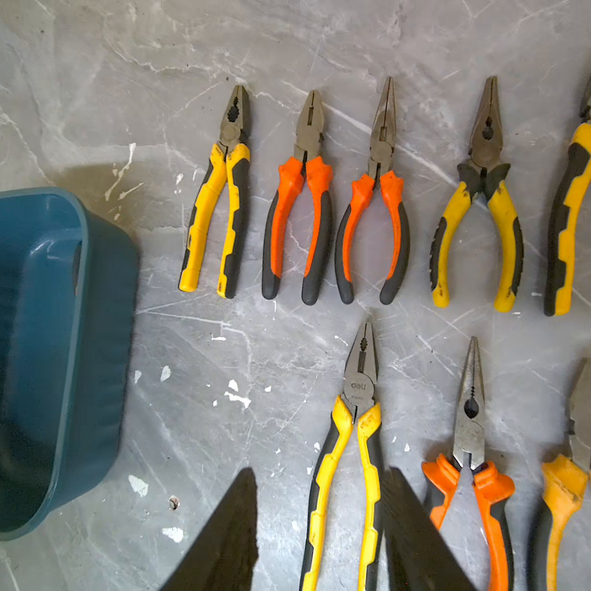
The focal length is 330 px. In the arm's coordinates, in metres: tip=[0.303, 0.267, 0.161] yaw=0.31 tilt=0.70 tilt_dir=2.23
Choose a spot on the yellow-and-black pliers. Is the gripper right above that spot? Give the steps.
Yellow-and-black pliers: pixel (228, 167)
Spot straight below the gripper: (370, 416)
Gap right in the image: about -0.114 m
Gap up in the image: about 0.187 m
Image right, in the arm's axes = (cos(yaw), sin(yaw)) = (cos(0.31), sin(0.31)) = (0.952, 0.305)
Image up, in the arm's axes = (-sin(yaw), cos(yaw)) = (-0.305, 0.952)
Move = gap right * image right + gap up * image up = -0.114 * (0.952, 0.305) + 0.187 * (-0.305, 0.952) = (-0.166, 0.143) m
Target = tip + move = (0.303, 0.267) + (-0.166, 0.143) = (0.137, 0.410) m
Length of the move = sqrt((-0.166)^2 + 0.143^2) = 0.219 m
Lined up (within 0.02 m)? 0.219 >= 0.02, so no
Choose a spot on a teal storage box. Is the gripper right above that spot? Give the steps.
Teal storage box: pixel (18, 399)
Spot straight below the gripper: (370, 416)
Gap right in the image: about -0.342 m
Gap up in the image: about -0.001 m
Image right, in the arm's axes = (cos(yaw), sin(yaw)) = (cos(0.31), sin(0.31)) = (0.952, 0.305)
Image up, in the arm's axes = (-sin(yaw), cos(yaw)) = (-0.305, 0.952)
Move = gap right * image right + gap up * image up = -0.342 * (0.952, 0.305) + (-0.001) * (-0.305, 0.952) = (-0.325, -0.105) m
Target = tip + move = (0.303, 0.267) + (-0.325, -0.105) = (-0.022, 0.162) m
Length of the move = sqrt((-0.325)^2 + (-0.105)^2) = 0.342 m
Lined up (within 0.02 m)? 0.342 >= 0.02, so no
